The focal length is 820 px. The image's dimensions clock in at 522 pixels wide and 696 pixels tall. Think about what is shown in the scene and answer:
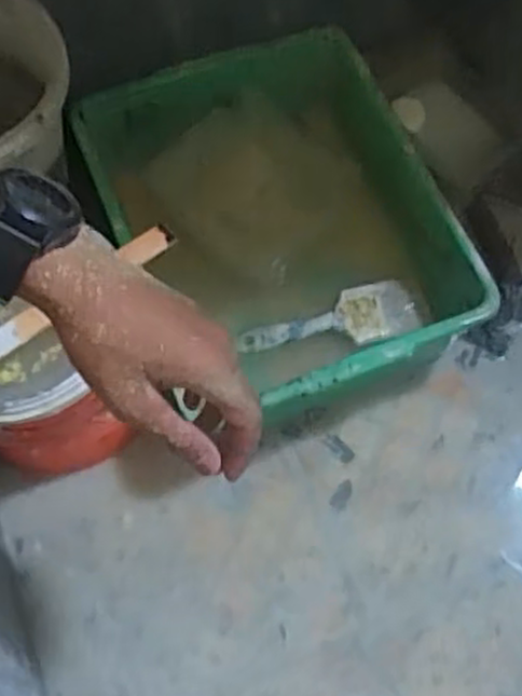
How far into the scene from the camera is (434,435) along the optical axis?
0.823 m

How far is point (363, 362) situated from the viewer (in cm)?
72.4

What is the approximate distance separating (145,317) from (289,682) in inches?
16.92

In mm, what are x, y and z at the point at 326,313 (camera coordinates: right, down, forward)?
(68, -36, 847)

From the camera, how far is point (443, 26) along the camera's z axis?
0.964m

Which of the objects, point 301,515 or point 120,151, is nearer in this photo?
point 301,515

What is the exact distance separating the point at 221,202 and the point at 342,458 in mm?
303

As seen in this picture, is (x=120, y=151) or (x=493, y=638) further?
(x=120, y=151)

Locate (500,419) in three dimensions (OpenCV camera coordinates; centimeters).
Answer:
(24.7, 7.4, 83.5)

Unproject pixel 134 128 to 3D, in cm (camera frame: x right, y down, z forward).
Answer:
(-13.6, -23.6, 89.7)

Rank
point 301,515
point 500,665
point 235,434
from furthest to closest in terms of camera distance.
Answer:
point 301,515, point 500,665, point 235,434

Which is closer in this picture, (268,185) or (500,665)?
(500,665)

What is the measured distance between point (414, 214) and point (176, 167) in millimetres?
263

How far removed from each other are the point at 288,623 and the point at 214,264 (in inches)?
14.72

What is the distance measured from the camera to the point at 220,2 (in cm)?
89.2

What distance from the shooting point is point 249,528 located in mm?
793

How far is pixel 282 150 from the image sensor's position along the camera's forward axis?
87.9 cm

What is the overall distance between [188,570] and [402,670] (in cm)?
21.4

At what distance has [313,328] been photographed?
84.4cm

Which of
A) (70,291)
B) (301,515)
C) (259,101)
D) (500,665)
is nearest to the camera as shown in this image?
(70,291)

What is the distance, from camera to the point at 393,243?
2.801ft

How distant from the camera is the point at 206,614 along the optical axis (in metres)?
0.763

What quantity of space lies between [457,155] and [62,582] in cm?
61.8
